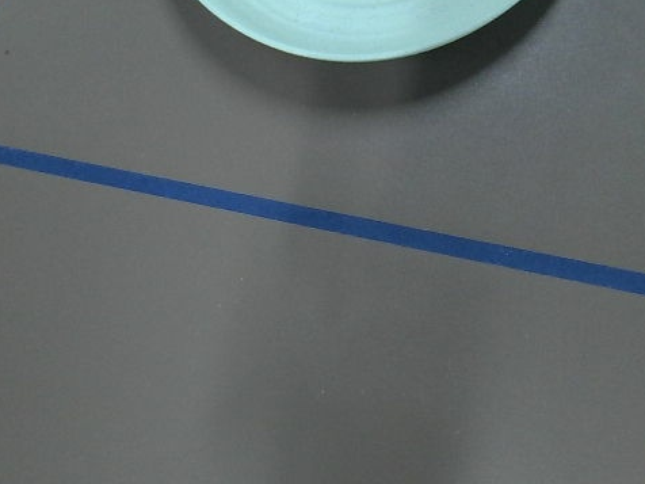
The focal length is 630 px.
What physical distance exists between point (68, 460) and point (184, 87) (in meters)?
0.211

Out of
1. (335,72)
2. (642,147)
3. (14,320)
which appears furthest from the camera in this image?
(14,320)

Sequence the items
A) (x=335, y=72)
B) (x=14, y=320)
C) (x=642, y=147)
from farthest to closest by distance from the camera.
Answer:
(x=14, y=320)
(x=335, y=72)
(x=642, y=147)

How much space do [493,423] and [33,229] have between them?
0.267 meters

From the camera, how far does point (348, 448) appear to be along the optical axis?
311mm

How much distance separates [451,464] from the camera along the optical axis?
302mm

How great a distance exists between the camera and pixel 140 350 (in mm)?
335

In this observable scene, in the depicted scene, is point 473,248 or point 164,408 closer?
point 473,248

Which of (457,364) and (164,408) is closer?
(457,364)

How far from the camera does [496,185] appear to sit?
0.308 meters

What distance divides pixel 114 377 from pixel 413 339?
0.529ft

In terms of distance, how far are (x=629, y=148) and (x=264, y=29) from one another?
0.186m

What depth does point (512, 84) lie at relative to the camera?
0.311 m

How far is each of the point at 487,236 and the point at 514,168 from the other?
3.6 cm

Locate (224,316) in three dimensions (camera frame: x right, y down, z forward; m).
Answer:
(-0.051, 0.039, 0.328)

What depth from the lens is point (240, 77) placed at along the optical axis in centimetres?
33.7

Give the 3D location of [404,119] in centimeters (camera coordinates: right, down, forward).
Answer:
(4.2, -6.2, 31.9)

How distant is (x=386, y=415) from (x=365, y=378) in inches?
0.83

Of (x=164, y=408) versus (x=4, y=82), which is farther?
(x=4, y=82)

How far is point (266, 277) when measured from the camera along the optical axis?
32.6cm

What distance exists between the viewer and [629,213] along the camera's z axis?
0.296 meters

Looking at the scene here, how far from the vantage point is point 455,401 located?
304mm

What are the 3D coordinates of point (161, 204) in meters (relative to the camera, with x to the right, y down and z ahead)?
(-0.086, -0.020, 0.339)
